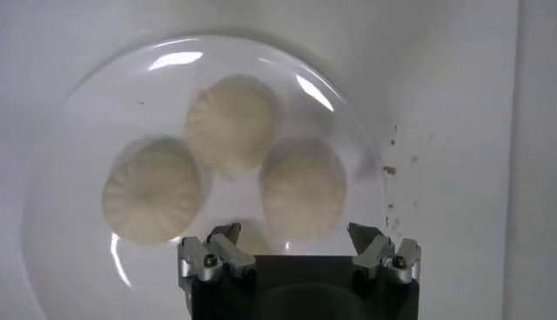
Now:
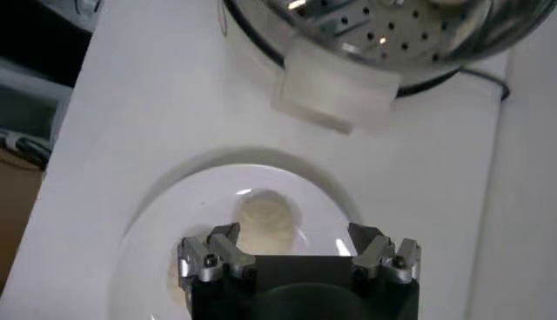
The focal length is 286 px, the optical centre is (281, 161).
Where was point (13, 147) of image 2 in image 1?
out of view
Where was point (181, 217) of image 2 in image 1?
[94, 130]
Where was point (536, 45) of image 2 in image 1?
out of view
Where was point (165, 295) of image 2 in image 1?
[91, 239]
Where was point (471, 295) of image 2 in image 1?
[494, 195]
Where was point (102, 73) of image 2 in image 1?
out of view
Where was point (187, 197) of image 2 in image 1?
[97, 100]
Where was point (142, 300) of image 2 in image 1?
[56, 250]
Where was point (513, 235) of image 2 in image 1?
[541, 113]
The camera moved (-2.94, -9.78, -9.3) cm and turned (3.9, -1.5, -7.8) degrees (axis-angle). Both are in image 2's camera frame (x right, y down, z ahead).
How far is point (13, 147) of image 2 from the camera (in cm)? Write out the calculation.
Match in image 1: out of view, so can't triangulate
Depth: about 79.2 cm
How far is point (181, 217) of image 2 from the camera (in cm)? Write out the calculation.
Match in image 1: (94, 130)
Lens distortion: small
With the camera's turn undone = (94, 130) rotated by (-3.9, 1.5, 7.8) degrees = (110, 126)
Disparity in y = 126 - 217 = -91 px
Pixels from centre = 126 - 161 = -35 px
Depth = (focal length * move down - pixels from centre * move ahead) / disparity = (286 * (-9.78) - (-35) * (-9.3)) / (-91) = (-2797.08 - 325.5) / (-91) = -3122.58 / (-91) = 34.3 cm
